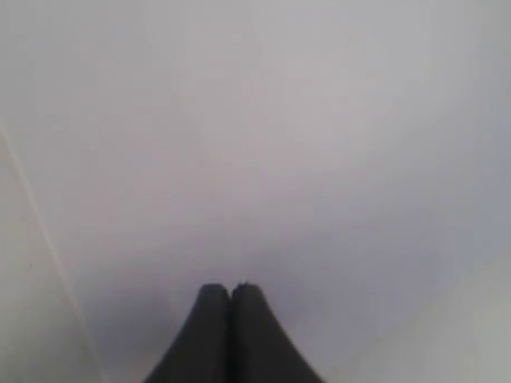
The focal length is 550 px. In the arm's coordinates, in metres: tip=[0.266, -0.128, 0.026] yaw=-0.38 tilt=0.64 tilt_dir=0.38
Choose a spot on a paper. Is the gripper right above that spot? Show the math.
Paper: at (257, 104)
Where the gripper would land: (204, 316)
Error right in the picture: about 0.016 m
Error up in the picture: about 0.053 m
Picture right, in the arm's axes = (cos(yaw), sin(yaw)) = (cos(-0.38), sin(-0.38)) = (0.929, -0.371)
Picture up, in the arm's axes = (-sin(yaw), cos(yaw)) = (0.371, 0.929)
Move = error right * picture right + error up * picture up = 0.016 * (0.929, -0.371) + 0.053 * (0.371, 0.929) = (0.035, 0.043) m
Goal = tip + move = (0.266, -0.128) + (0.035, 0.043) = (0.301, -0.085) m
Length of the move = sqrt(0.035^2 + 0.043^2) = 0.055 m
Lined up (within 0.02 m)? 0.055 >= 0.02, so no
